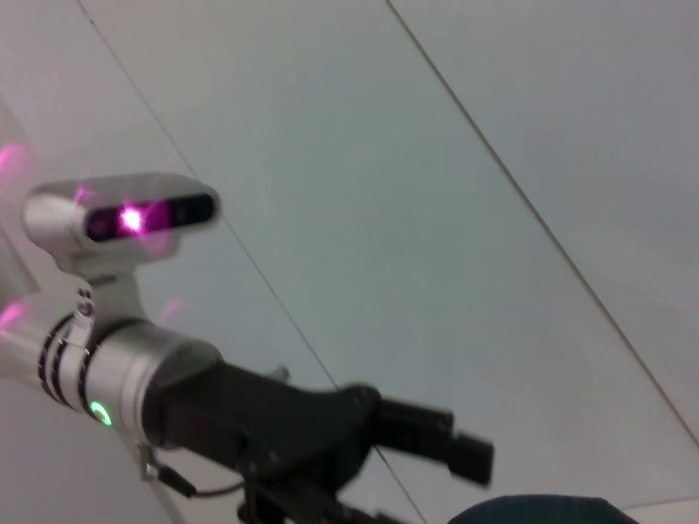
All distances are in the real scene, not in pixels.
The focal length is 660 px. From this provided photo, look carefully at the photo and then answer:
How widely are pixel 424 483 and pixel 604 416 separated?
0.880 feet

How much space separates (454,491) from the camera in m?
0.709

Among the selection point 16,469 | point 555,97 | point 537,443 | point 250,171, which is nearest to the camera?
point 555,97

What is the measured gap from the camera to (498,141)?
506 millimetres

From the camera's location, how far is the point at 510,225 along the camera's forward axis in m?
0.527

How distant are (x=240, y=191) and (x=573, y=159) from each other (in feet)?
1.349

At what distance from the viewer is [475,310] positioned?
1.924 feet

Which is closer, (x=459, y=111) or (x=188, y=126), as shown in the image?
(x=459, y=111)

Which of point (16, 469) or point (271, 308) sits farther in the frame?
point (16, 469)

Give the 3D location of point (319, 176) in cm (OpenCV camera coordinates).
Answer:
(-3.7, -8.8, 66.0)

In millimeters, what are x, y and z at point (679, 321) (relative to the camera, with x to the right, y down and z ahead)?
(224, 39, 463)

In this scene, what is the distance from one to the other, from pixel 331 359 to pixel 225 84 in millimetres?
329

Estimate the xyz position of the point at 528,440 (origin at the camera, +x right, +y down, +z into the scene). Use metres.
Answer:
(0.155, 0.160, 0.604)

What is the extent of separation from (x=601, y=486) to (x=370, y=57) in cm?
41.2

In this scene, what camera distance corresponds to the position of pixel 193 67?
731mm

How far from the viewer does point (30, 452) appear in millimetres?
1363

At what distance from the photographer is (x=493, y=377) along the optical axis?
0.604 metres

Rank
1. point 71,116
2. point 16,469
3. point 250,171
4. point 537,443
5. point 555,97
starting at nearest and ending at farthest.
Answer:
1. point 555,97
2. point 537,443
3. point 250,171
4. point 71,116
5. point 16,469

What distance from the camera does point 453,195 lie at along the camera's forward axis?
21.86 inches

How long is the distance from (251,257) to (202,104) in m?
0.186

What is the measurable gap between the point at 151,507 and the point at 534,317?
3.669 feet

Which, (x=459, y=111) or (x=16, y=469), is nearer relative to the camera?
(x=459, y=111)

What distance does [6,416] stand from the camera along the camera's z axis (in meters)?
1.372
